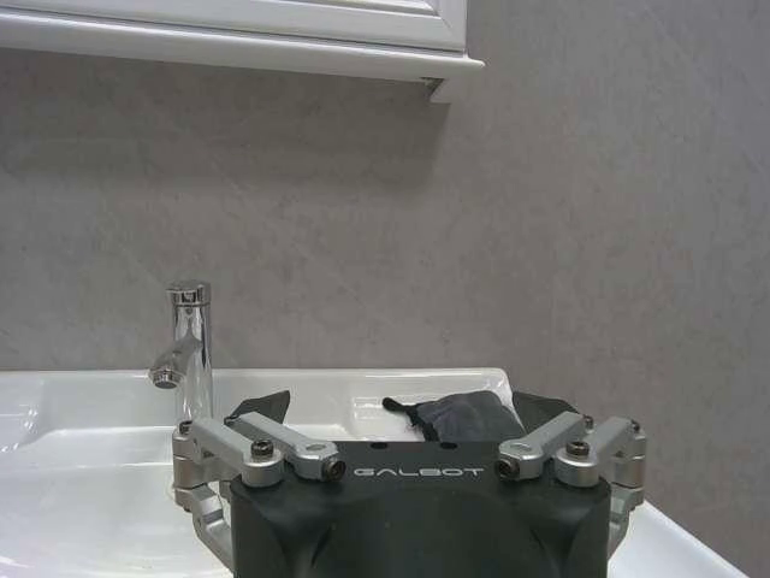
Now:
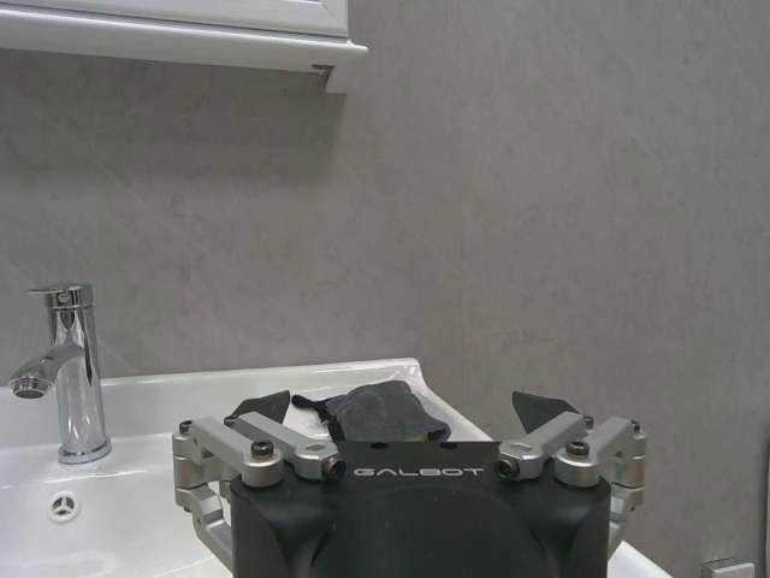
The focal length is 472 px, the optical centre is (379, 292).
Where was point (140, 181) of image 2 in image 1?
[251, 185]
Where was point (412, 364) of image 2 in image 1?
[498, 375]
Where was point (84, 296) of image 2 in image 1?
[204, 294]
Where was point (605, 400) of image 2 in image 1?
[692, 422]
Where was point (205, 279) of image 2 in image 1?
[305, 281]
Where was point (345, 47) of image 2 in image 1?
[460, 61]
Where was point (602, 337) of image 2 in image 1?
[693, 358]
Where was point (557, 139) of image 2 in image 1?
[661, 153]
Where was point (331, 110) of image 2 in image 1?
[434, 120]
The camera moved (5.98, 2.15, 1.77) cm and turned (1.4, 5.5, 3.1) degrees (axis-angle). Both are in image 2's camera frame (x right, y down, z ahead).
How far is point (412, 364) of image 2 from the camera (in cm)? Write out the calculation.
In image 1: (498, 375)
Lens distortion: small
With the camera's turn undone = (498, 375) rotated by (-1.4, -5.5, -3.1) degrees = (456, 380)
Parallax in x = 456 − 412 = 44 px
Pixels from centre = 456 − 379 = 77 px
Depth = (focal length × move right − pixels from centre × move ahead) / parallax = (472 × 5.98 − 77 × 1.77) / 44 = (2822.56 − 136.29) / 44 = 2686.27 / 44 = 61.1 cm
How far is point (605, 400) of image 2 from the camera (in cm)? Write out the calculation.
In image 1: (692, 422)
Lens distortion: small
With the camera's turn undone = (692, 422) rotated by (-1.4, -5.5, -3.1) degrees = (639, 412)
Parallax in x = 639 − 605 = 34 px
Pixels from centre = 639 − 379 = 260 px
Depth = (focal length × move right − pixels from centre × move ahead) / parallax = (472 × 5.98 − 260 × 1.77) / 34 = (2822.56 − 460.2) / 34 = 2362.36 / 34 = 69.5 cm
